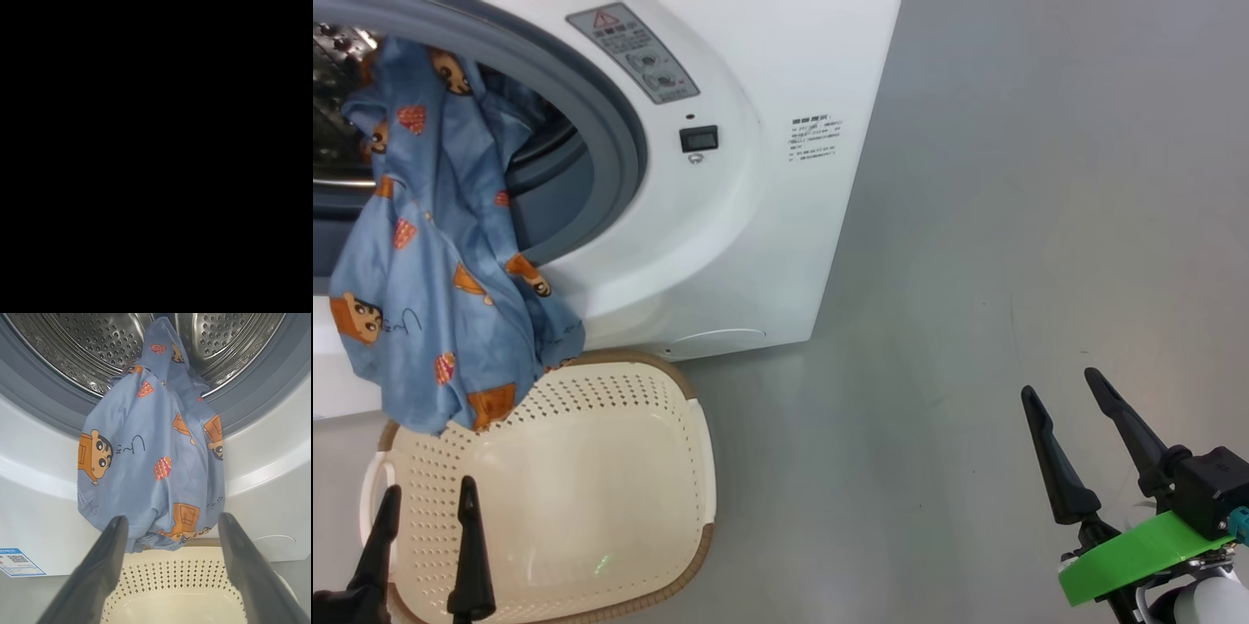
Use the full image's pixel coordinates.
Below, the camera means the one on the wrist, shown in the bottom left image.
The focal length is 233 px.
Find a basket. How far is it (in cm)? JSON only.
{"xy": [170, 578], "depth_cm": 41.1}
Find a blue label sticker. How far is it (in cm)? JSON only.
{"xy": [11, 561], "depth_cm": 37.7}
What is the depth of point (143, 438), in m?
0.201
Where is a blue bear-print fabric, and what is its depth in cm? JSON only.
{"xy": [152, 465], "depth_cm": 18.6}
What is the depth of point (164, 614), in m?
0.410
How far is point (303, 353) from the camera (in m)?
0.188
